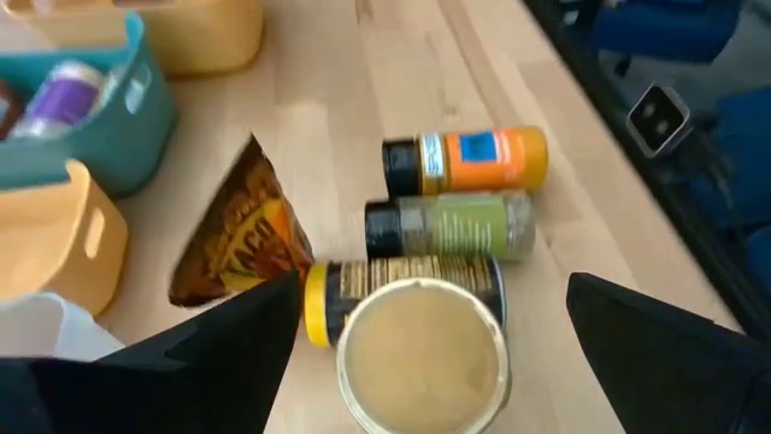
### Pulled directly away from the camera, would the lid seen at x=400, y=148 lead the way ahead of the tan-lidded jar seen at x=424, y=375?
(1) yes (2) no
(1)

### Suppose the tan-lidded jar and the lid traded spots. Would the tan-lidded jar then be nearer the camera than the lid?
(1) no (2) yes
(1)

